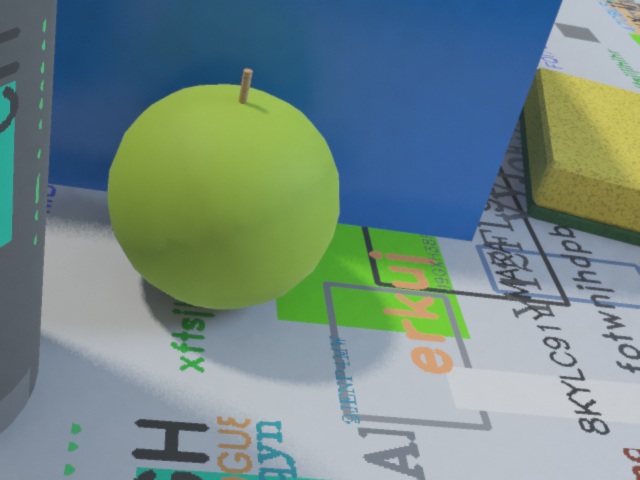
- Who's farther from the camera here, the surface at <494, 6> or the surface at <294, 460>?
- The surface at <494, 6>, by depth.
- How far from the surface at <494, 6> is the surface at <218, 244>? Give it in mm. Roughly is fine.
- Around 127 millimeters, point to point.
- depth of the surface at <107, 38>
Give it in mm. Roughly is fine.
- The camera is 296 millimeters from the surface at <107, 38>.
